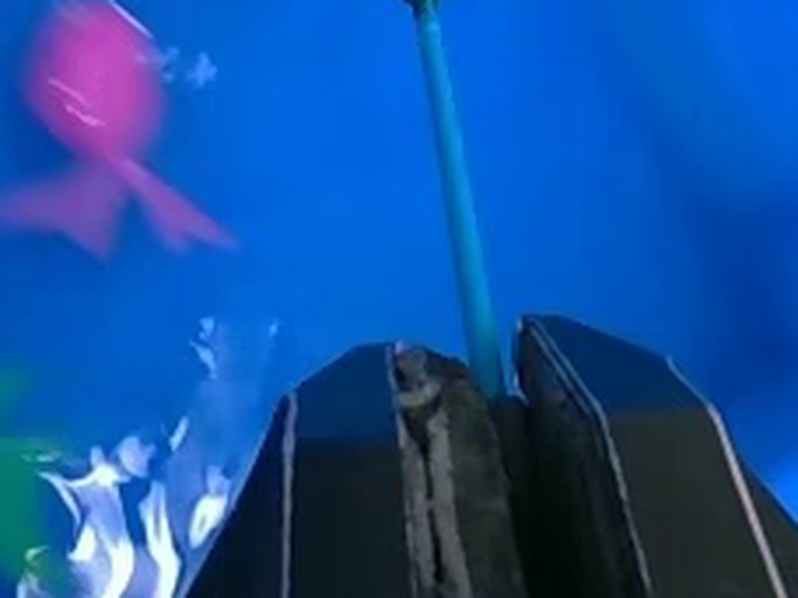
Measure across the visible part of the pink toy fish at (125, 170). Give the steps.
Physical size ≈ 3.2 cm
Edge pixels: (104, 252), (156, 53)
Size in pixels = √((156 − 104)² + (252 − 53)²) = 206 px
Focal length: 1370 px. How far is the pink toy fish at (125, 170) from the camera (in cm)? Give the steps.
Depth = focal length × physical size ÷ size in pixels = 1370 × 3.2 ÷ 206 = 21.3 cm
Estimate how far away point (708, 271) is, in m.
0.226
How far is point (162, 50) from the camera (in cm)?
21.0
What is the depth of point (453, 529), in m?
0.069
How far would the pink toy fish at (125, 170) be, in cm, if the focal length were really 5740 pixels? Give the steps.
Depth = focal length × physical size ÷ size in pixels = 5740 × 3.2 ÷ 206 = 89.2 cm
